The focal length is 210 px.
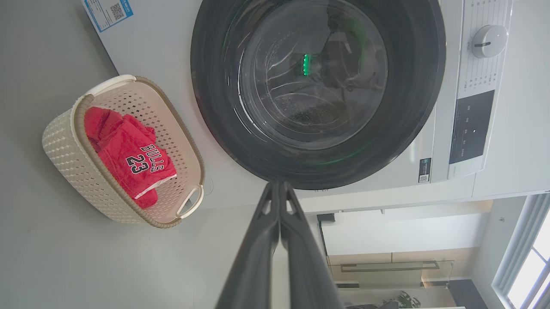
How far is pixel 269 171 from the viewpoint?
0.445 metres

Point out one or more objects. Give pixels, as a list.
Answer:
- basket [82, 113]
- clothes [128, 154]
- washing machine door [317, 86]
